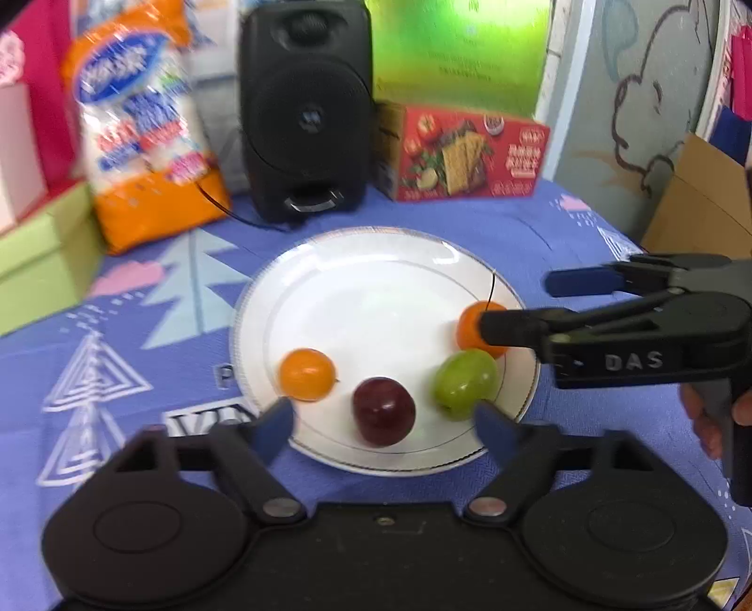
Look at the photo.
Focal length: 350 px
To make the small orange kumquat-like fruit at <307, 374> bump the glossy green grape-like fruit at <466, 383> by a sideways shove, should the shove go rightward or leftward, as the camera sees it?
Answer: Rightward.
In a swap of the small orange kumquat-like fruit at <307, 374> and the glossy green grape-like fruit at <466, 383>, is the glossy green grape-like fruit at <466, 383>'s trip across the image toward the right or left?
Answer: Left.
